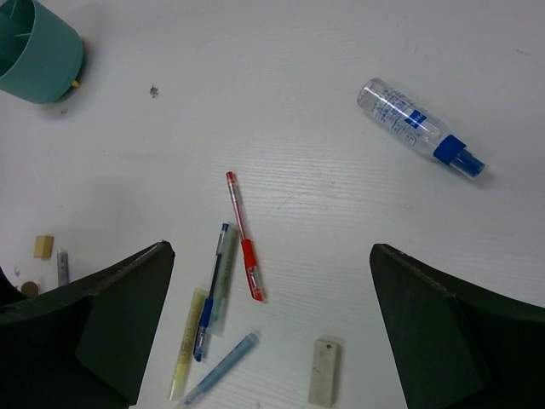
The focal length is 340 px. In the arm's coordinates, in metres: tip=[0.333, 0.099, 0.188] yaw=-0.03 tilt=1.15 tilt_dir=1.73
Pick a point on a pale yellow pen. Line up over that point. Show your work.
Pale yellow pen: pixel (197, 302)
Going straight down, the gripper lands at: (351, 272)
Error right in the image ≈ -0.169 m
Error up in the image ≈ -0.028 m
Image right, in the arm's axes = (cos(yaw), sin(yaw)) = (cos(-0.03), sin(-0.03)) = (1.000, -0.030)
Image up, in the arm's axes = (-sin(yaw), cos(yaw)) = (0.030, 1.000)
Move = error right × image right + error up × image up = -0.169 × (1.000, -0.030) + (-0.028) × (0.030, 1.000) = (-0.170, -0.023) m
New position = tip + move = (0.333, 0.099) + (-0.170, -0.023) = (0.163, 0.076) m
Length of the move = √((-0.170)² + (-0.023)²) = 0.172 m
Lined up before moving (within 0.02 m)? 0.172 ≥ 0.02, so no
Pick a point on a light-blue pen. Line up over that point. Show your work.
Light-blue pen: pixel (250, 340)
Going straight down, the gripper lands at: (351, 272)
Error right in the image ≈ -0.103 m
Error up in the image ≈ -0.064 m
Image right, in the arm's axes = (cos(yaw), sin(yaw)) = (cos(-0.03), sin(-0.03)) = (1.000, -0.030)
Image up, in the arm's axes = (-sin(yaw), cos(yaw)) = (0.030, 1.000)
Move = error right × image right + error up × image up = -0.103 × (1.000, -0.030) + (-0.064) × (0.030, 1.000) = (-0.105, -0.061) m
New position = tip + move = (0.333, 0.099) + (-0.105, -0.061) = (0.228, 0.038) m
Length of the move = √((-0.105)² + (-0.061)²) = 0.121 m
Lined up before moving (within 0.02 m)? 0.121 ≥ 0.02, so no
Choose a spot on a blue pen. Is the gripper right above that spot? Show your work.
Blue pen: pixel (199, 351)
Going straight down, the gripper lands at: (351, 272)
Error right in the image ≈ -0.163 m
Error up in the image ≈ -0.079 m
Image right, in the arm's axes = (cos(yaw), sin(yaw)) = (cos(-0.03), sin(-0.03)) = (1.000, -0.030)
Image up, in the arm's axes = (-sin(yaw), cos(yaw)) = (0.030, 1.000)
Move = error right × image right + error up × image up = -0.163 × (1.000, -0.030) + (-0.079) × (0.030, 1.000) = (-0.165, -0.074) m
New position = tip + move = (0.333, 0.099) + (-0.165, -0.074) = (0.168, 0.025) m
Length of the move = √((-0.165)² + (-0.074)²) = 0.181 m
Lined up (within 0.02 m)? 0.181 ≥ 0.02, so no
